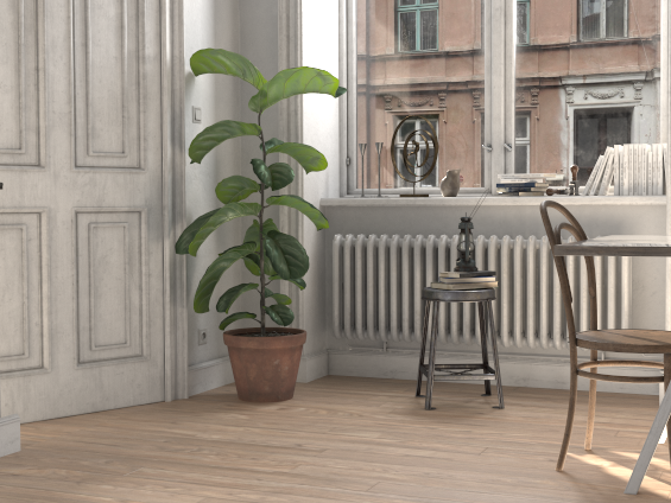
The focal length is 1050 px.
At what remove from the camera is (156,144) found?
15.8 ft

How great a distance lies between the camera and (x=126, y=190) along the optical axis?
4721mm

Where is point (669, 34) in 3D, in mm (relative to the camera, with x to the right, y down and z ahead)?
(1471, -955, 4607)

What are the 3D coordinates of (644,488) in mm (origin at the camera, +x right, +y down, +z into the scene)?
(982, 753, 3335)

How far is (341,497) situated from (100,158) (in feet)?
6.88

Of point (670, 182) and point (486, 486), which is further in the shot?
point (670, 182)

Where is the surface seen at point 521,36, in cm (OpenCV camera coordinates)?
(96, -111, 539)

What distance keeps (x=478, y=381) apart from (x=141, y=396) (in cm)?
167

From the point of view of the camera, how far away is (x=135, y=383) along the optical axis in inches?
188

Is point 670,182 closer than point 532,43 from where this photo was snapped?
Yes

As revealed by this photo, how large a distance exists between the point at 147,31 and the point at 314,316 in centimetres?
169

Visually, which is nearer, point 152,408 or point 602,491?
point 602,491

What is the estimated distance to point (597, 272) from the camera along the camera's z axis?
4.87 m

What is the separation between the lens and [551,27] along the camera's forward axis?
5.32m

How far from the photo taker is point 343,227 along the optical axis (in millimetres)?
5576

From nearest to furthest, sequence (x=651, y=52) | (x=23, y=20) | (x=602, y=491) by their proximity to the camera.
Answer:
(x=602, y=491)
(x=23, y=20)
(x=651, y=52)

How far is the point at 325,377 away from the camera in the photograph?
5526mm

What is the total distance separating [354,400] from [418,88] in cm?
177

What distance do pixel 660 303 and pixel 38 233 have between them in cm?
284

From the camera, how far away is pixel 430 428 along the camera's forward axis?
425 centimetres

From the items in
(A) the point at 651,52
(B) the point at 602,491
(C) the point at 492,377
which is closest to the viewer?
(B) the point at 602,491

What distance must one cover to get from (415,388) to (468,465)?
60.7 inches

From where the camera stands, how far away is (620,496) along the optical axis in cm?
324
